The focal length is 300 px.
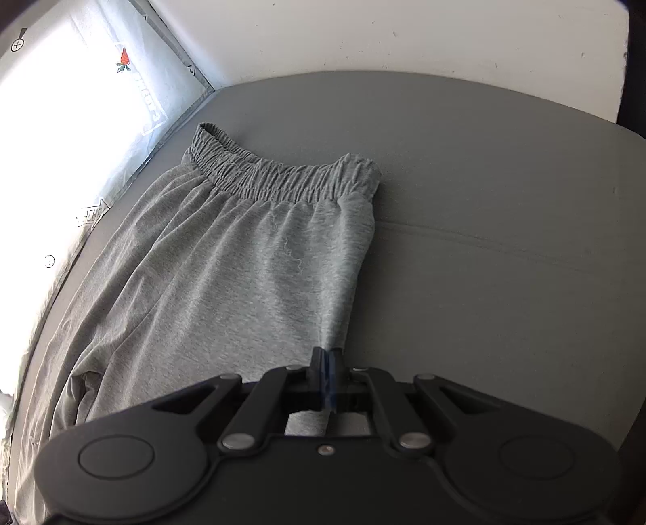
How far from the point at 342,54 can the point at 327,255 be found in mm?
312

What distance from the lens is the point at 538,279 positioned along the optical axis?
14.6cm

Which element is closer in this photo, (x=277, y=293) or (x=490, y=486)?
(x=490, y=486)

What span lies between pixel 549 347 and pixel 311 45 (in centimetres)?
44.0

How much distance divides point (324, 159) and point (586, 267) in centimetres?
23.3

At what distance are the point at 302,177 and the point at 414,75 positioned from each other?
207 millimetres

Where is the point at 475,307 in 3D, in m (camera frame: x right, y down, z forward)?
(0.082, 0.015, 0.155)

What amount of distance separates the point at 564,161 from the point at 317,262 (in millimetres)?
213

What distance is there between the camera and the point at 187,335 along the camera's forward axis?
0.217m

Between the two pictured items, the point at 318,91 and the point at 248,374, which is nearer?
the point at 248,374

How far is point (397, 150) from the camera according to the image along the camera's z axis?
0.234 m

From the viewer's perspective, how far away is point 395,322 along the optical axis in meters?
0.169

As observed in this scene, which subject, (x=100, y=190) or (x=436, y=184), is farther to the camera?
(x=100, y=190)

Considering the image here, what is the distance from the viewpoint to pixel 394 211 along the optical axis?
0.677 ft

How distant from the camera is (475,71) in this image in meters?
0.237

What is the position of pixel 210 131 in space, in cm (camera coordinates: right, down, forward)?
(-16.1, -20.1, 34.9)

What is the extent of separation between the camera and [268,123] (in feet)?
1.135

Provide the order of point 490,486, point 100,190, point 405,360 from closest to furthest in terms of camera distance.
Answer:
1. point 490,486
2. point 405,360
3. point 100,190

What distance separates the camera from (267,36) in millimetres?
342

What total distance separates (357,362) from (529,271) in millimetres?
116

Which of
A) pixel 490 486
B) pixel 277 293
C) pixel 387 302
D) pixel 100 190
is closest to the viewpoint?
pixel 490 486

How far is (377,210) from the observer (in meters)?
0.212

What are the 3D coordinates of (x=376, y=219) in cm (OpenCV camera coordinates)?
(3.4, -4.3, 20.9)
